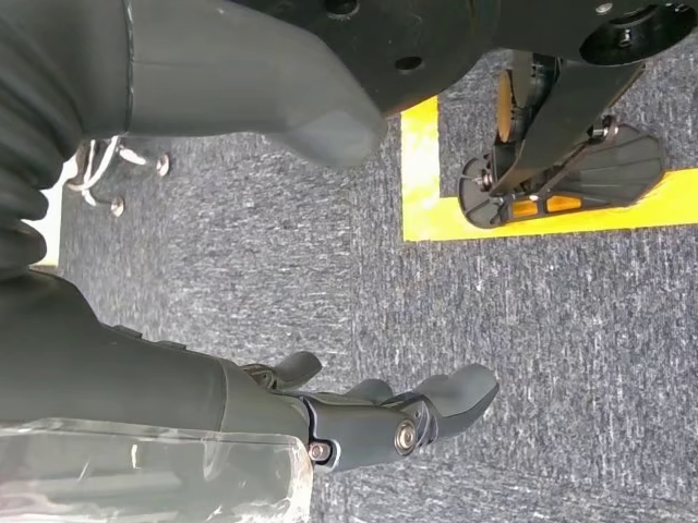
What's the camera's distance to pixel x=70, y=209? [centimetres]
139.3 cm
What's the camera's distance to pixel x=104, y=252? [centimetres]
126.3 cm
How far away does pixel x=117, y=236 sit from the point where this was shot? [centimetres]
122.5 cm
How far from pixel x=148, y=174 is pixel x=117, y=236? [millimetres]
200 mm
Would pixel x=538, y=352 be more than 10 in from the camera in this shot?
Yes
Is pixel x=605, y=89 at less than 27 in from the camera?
Yes
